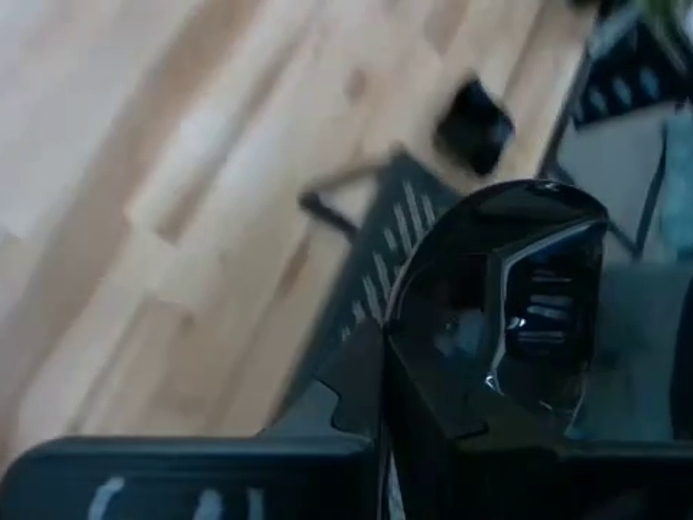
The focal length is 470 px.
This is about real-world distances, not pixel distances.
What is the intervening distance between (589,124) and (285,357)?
2.523ft

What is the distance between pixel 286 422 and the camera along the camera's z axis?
0.061 meters

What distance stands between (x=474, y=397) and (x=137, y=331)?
33.5 centimetres

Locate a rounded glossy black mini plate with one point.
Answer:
(501, 312)

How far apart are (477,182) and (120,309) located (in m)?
0.385

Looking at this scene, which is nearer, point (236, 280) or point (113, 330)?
point (113, 330)

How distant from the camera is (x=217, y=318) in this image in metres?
0.381

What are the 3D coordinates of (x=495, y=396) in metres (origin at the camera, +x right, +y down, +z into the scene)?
(0.022, 0.020, 0.069)

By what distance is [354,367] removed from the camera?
0.257ft

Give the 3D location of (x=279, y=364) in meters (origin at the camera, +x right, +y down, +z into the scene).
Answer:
(-0.058, 0.091, 0.406)

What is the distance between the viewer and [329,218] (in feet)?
1.427

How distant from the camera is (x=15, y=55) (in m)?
0.320

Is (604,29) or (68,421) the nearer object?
(68,421)

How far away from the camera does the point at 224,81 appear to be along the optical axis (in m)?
0.391

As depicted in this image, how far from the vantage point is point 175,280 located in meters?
0.366

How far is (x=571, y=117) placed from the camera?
0.619 meters

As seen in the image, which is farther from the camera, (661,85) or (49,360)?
(661,85)

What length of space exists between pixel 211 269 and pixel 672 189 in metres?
2.706
